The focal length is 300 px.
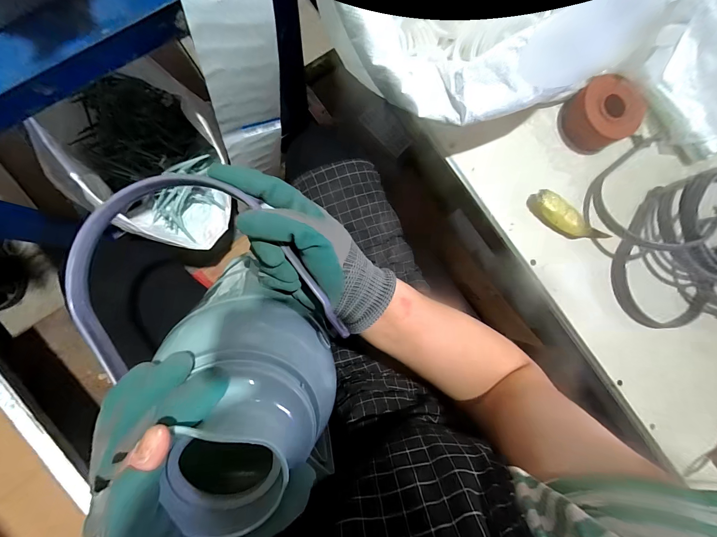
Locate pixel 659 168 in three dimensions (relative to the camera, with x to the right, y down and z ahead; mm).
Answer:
(511, -169, 512)

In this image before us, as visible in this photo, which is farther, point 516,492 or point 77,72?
point 77,72

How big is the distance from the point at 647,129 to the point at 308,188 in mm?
583

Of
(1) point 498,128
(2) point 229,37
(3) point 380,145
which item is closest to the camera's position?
(2) point 229,37

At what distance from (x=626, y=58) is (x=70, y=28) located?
2.396 ft

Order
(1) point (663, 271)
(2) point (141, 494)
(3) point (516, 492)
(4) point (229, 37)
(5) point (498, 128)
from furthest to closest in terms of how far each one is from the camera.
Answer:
(1) point (663, 271) > (5) point (498, 128) > (4) point (229, 37) > (3) point (516, 492) > (2) point (141, 494)

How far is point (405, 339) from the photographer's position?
295mm

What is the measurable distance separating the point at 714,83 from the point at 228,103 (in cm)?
79.8

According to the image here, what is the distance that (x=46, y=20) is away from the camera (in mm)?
348

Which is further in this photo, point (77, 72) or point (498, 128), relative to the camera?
point (498, 128)

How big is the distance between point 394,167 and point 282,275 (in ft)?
3.069

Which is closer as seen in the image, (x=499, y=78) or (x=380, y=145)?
(x=499, y=78)

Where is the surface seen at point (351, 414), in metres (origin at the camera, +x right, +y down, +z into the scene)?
(-0.008, 0.167, 0.347)

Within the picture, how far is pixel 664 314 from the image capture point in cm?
54.5

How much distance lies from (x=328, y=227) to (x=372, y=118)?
93.8 centimetres

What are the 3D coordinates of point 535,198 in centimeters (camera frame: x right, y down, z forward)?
(27.6, -11.0, 47.1)

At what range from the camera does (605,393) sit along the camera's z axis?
515mm

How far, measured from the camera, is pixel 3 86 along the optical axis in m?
0.342

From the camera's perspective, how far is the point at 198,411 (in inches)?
6.51

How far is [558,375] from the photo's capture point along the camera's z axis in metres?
0.627

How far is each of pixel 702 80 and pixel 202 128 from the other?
2.914 ft

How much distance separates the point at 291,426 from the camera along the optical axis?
0.185 meters

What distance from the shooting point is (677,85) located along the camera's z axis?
51.3cm
